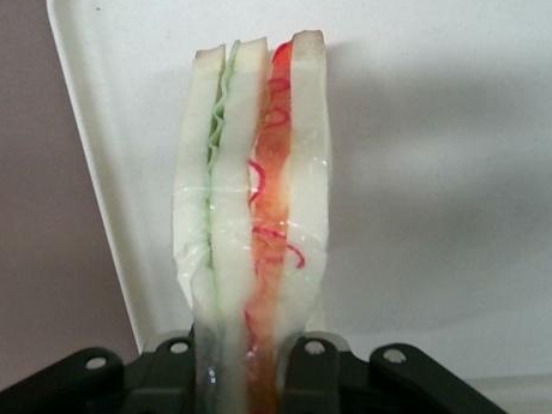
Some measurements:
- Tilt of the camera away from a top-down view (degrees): 22°
